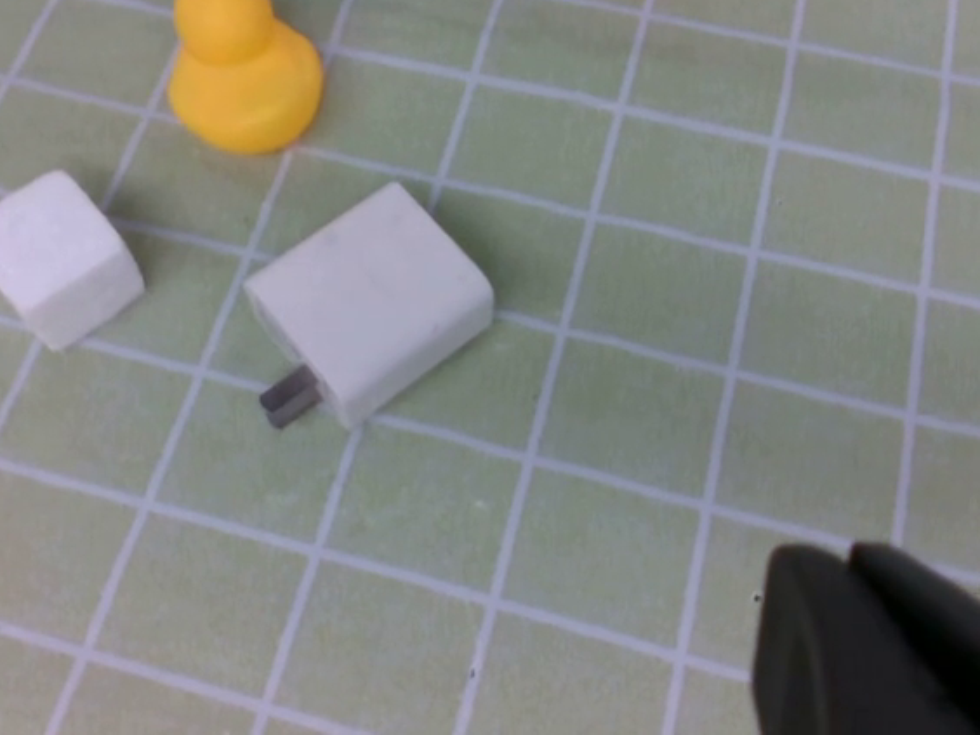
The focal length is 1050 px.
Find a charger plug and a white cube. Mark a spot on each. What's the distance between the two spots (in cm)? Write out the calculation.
Charger plug: pixel (369, 306), depth ≈ 28.5 cm
White cube: pixel (51, 254), depth ≈ 29.4 cm
Gap across the image ≈ 9.0 cm
Depth gap = 29.4 - 28.5 = 0.9 cm
Distance = sqrt(gap across the image^2 + depth gap^2) = sqrt(9.0^2 + 0.9^2) = 9.0 cm
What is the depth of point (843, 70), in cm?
35.9
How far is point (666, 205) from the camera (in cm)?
33.5
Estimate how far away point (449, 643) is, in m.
0.28
